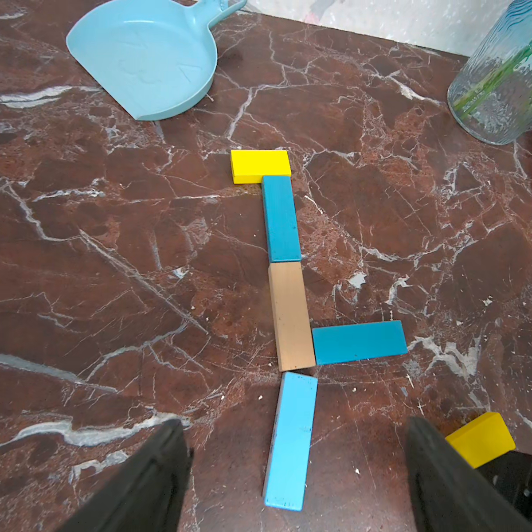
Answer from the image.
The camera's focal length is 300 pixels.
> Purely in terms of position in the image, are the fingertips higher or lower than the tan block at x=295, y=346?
Lower.
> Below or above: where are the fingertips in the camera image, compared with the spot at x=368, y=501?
Above.
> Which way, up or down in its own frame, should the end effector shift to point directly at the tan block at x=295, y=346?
Down.
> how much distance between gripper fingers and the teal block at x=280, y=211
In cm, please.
About 23 centimetres.
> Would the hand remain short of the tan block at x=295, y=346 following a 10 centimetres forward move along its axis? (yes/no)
Yes.
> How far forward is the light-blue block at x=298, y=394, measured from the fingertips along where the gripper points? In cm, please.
About 11 centimetres.
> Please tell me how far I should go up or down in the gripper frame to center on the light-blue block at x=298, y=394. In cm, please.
Down by 11 centimetres.
